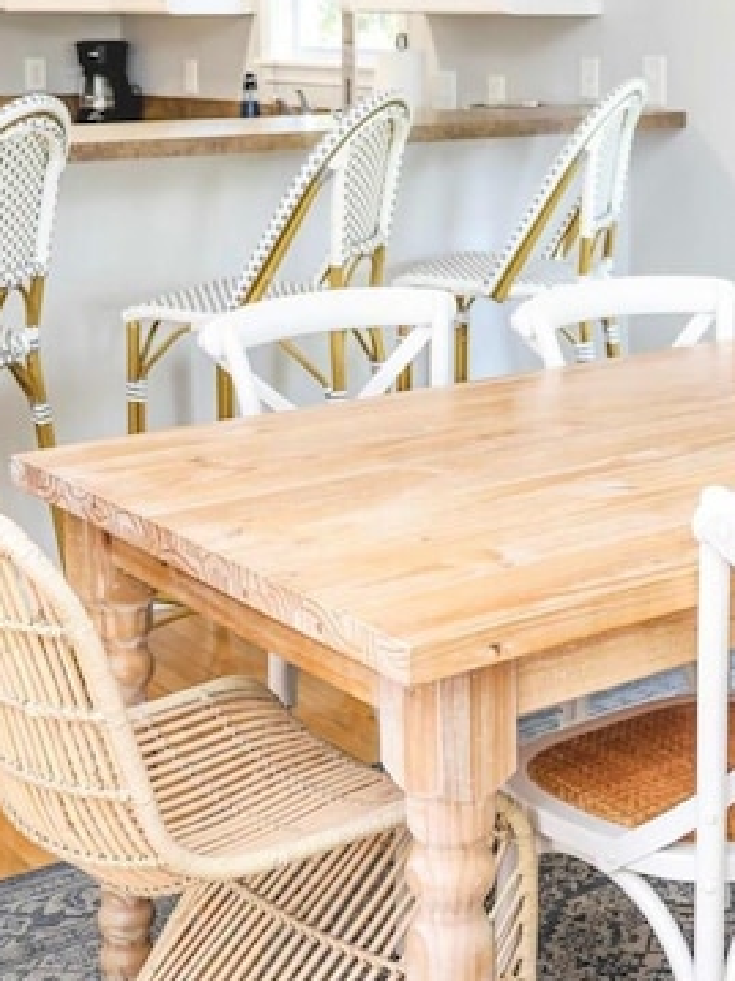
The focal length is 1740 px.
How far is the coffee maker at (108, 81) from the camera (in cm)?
673.4
